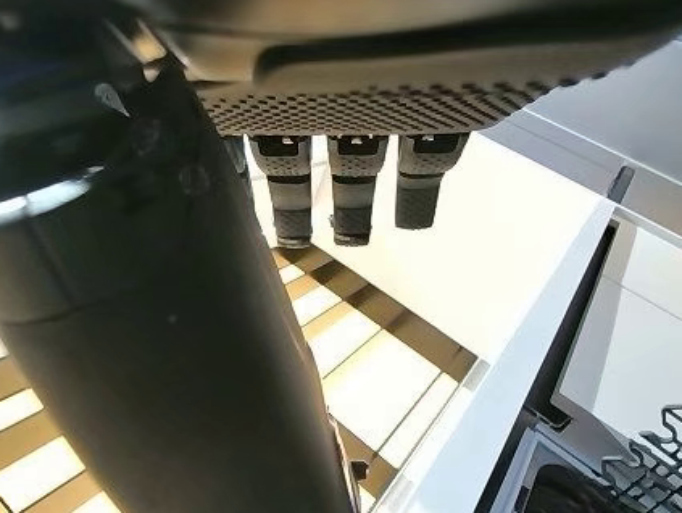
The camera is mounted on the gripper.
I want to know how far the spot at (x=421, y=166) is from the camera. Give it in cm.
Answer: 14.8 cm
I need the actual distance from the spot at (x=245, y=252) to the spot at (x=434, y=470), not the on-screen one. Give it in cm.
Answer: 32.7 cm
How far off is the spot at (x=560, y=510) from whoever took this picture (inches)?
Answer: 18.5 in
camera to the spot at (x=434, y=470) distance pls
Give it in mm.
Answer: 339 mm
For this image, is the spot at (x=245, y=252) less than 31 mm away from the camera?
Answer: No
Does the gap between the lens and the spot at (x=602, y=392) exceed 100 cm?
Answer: No
